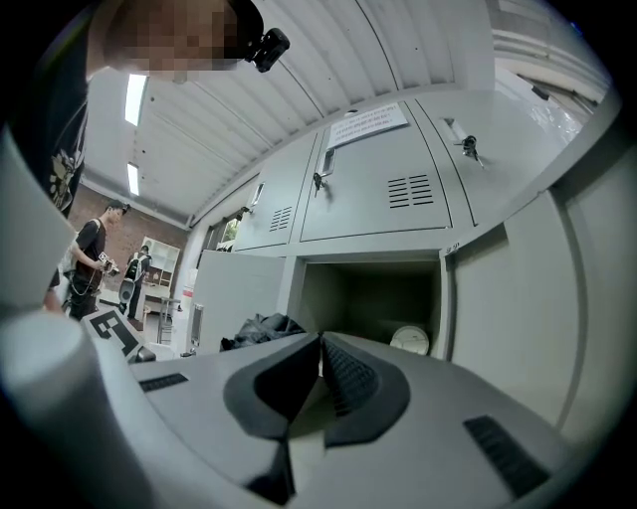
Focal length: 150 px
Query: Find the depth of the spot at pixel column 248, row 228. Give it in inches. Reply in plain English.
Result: The distance between the lens and the spot at pixel column 248, row 228 is 17.8 in.
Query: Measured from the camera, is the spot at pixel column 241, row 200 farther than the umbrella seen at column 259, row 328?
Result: yes
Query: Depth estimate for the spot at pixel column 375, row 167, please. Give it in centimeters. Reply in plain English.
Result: The estimated depth of the spot at pixel column 375, row 167 from the camera is 25.6 cm.
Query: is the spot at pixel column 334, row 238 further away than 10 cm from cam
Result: yes
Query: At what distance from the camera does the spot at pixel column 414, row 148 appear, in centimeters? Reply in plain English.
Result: The distance between the lens and the spot at pixel column 414, row 148 is 22.0 cm.
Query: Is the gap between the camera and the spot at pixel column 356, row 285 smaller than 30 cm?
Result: no
